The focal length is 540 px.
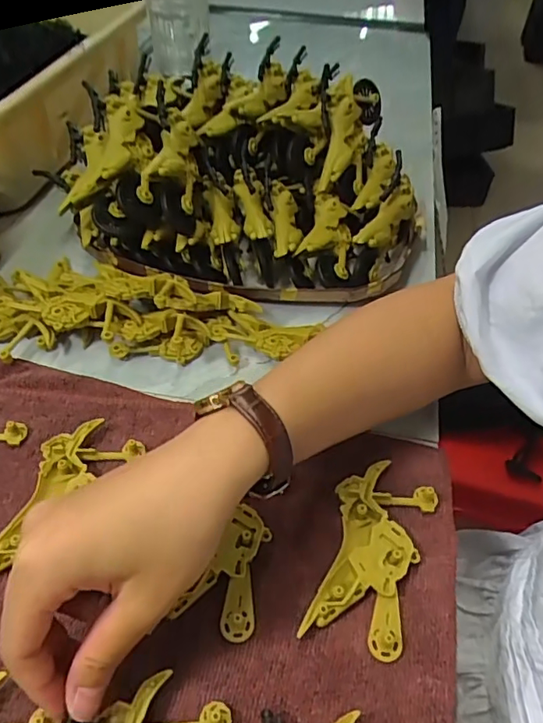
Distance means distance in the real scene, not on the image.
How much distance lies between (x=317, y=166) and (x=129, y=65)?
286 millimetres

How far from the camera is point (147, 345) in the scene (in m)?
0.391

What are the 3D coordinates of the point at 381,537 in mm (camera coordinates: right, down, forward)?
(60, 95, 294)

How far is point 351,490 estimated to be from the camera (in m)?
0.309

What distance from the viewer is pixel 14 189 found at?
19.09 inches

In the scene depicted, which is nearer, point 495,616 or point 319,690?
point 319,690

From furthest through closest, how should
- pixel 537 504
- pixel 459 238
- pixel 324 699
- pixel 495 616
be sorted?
pixel 459 238 > pixel 537 504 > pixel 495 616 > pixel 324 699

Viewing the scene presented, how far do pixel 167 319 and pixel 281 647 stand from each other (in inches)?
8.87

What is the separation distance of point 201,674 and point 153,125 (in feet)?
1.239

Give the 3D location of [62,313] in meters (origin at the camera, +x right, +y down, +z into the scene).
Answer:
(-0.146, -0.033, 0.378)

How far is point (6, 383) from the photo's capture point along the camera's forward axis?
0.362m

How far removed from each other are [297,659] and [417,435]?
0.157 meters

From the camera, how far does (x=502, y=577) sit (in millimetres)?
363

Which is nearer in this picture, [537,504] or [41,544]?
[41,544]

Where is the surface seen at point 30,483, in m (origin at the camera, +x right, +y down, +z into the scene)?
(-0.141, 0.071, 0.317)

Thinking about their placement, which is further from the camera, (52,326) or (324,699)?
(52,326)

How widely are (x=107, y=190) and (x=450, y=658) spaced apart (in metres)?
0.381

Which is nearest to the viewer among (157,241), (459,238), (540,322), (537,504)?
(540,322)

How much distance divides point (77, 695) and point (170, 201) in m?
0.307

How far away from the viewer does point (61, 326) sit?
37.5 centimetres

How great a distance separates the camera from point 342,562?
284 millimetres

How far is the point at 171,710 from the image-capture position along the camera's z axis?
24.4 cm

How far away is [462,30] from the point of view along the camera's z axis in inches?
84.91
